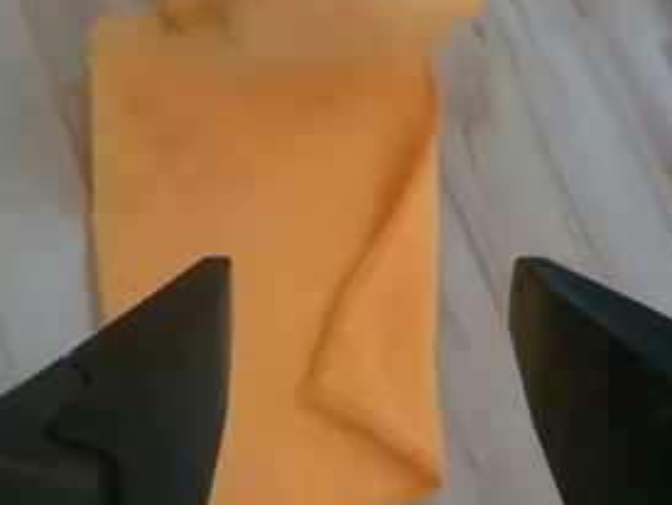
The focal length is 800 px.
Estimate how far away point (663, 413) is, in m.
0.07
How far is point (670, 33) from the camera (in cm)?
48.5
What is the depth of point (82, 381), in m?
0.07
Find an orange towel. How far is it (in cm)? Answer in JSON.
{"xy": [263, 84], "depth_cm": 33.0}
